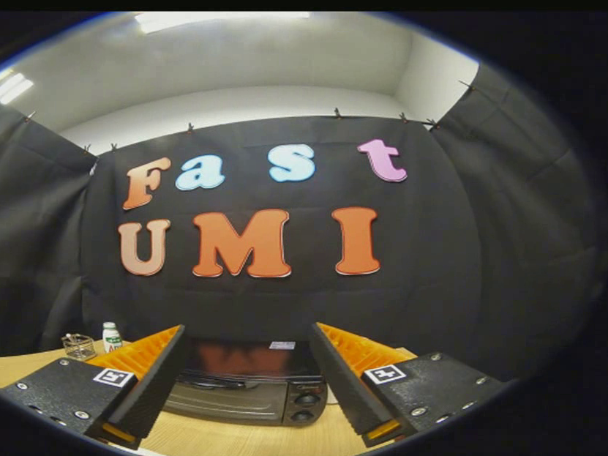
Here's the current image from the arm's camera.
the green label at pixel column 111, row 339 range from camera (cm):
48
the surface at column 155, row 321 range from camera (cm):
75
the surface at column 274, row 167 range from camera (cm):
92
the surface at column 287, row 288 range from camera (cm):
80
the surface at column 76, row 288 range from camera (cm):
75
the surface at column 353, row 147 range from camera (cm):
94
